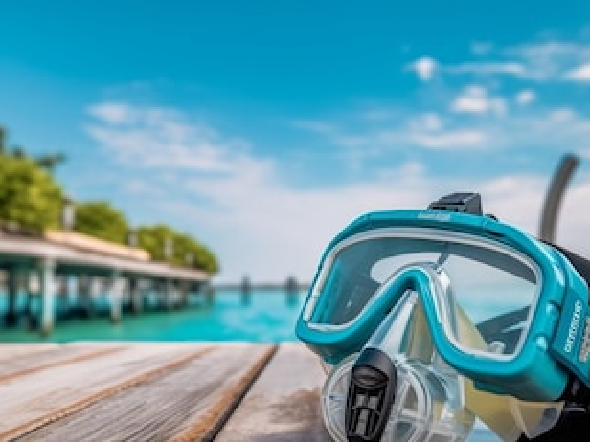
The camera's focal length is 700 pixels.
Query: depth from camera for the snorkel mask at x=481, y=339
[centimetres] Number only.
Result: 43.0
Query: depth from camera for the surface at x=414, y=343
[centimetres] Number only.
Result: 41.6
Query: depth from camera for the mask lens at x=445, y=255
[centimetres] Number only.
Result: 43.7
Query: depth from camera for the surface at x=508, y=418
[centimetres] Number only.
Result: 40.4
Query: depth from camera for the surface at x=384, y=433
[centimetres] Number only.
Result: 36.0
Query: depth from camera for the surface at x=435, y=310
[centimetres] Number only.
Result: 40.1
